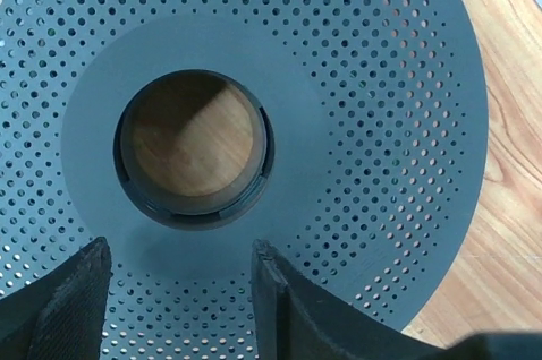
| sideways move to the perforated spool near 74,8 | left: 35 millimeters |
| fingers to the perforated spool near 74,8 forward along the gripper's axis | 61 millimeters |
